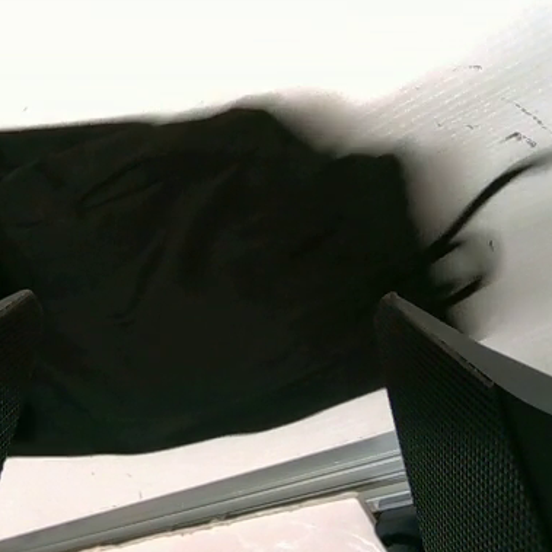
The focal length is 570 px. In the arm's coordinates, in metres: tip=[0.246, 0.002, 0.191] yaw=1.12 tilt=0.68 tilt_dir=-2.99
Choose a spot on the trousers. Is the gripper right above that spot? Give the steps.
Trousers: at (172, 258)
Spot straight below the gripper: (359, 166)
Gap right in the image ~ -0.102 m
Gap up in the image ~ -0.062 m
Image right, in the arm's axes = (cos(yaw), sin(yaw)) = (cos(1.12), sin(1.12)) = (0.436, 0.900)
Image up, in the arm's axes = (-sin(yaw), cos(yaw)) = (-0.900, 0.436)
Move = gap right * image right + gap up * image up = -0.102 * (0.436, 0.900) + (-0.062) * (-0.900, 0.436) = (0.011, -0.119) m
New position = tip + move = (0.246, 0.002) + (0.011, -0.119) = (0.257, -0.117) m
Length of the move = sqrt(0.011**2 + (-0.119)**2) = 0.120 m
Lined up (within 0.02 m)? 0.120 >= 0.02, so no
